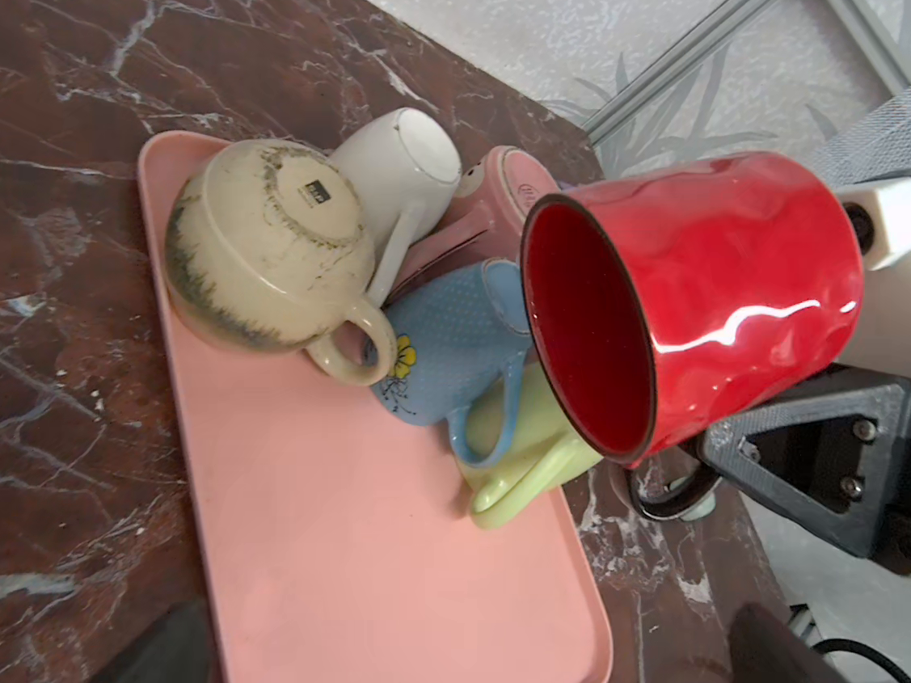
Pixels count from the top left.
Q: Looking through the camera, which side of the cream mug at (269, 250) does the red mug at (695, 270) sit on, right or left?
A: Right
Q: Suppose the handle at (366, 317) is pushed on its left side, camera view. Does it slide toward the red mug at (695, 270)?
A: Yes
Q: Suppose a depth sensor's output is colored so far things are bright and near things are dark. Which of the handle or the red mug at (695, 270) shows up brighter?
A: The handle
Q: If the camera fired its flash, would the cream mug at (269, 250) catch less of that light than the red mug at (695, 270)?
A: Yes
